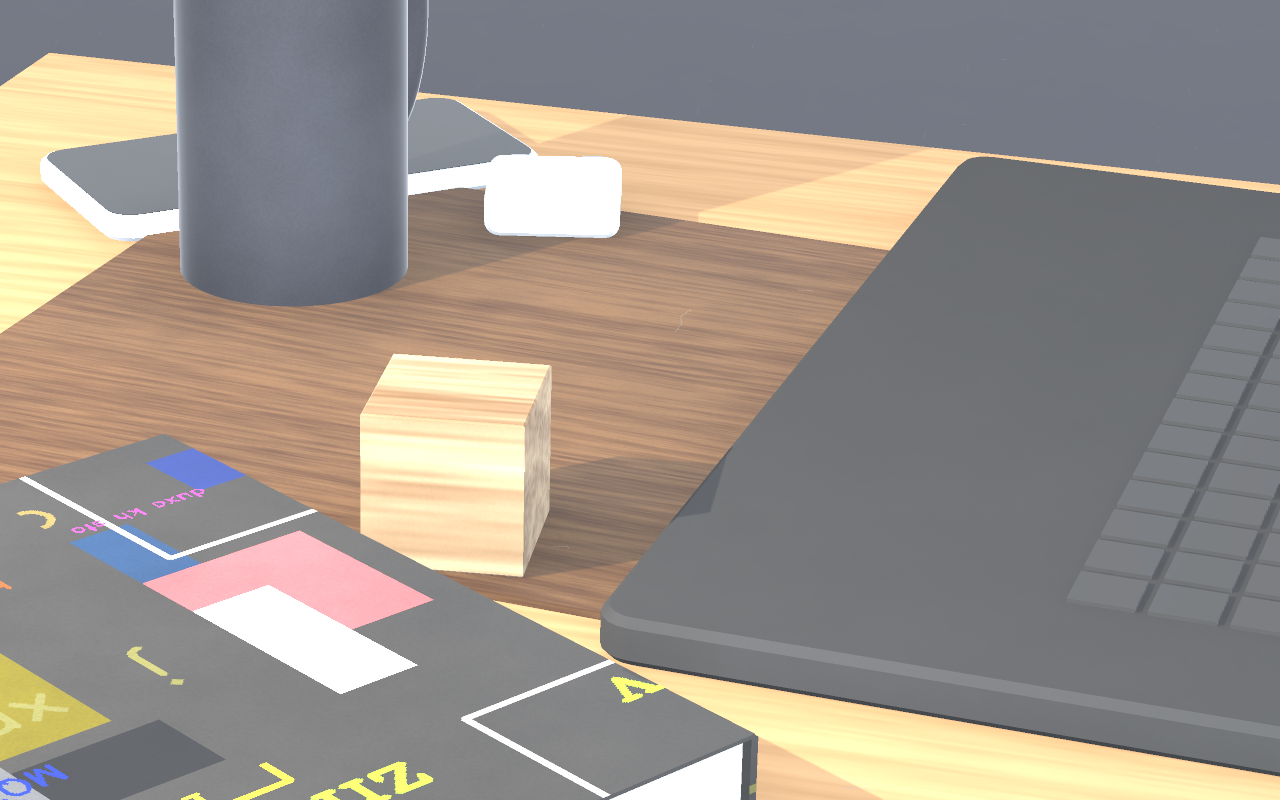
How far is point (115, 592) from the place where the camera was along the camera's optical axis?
81.7 centimetres

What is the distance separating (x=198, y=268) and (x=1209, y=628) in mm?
342

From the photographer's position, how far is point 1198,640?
83.0 centimetres

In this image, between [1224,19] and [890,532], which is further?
[1224,19]

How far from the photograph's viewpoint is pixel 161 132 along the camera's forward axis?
118.4 cm

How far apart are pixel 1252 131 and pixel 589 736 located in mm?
2619

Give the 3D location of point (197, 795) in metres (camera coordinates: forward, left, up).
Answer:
(0.732, 0.088, -0.079)

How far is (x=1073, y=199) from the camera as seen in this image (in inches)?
43.62

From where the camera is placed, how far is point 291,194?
40.35 inches

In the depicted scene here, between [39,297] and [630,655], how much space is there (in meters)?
0.28

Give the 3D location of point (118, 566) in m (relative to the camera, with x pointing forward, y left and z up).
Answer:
(0.830, 0.118, -0.038)

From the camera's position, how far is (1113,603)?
0.84m

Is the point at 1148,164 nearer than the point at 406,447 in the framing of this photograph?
No

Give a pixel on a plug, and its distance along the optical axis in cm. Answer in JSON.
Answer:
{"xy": [553, 196], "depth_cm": 108.9}

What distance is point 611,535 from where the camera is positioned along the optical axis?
2.951 feet

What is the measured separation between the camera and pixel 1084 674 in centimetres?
81.3

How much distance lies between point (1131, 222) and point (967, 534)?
23.6 centimetres

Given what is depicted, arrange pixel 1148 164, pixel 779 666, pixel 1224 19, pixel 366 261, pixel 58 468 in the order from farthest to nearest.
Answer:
pixel 1224 19, pixel 1148 164, pixel 366 261, pixel 58 468, pixel 779 666
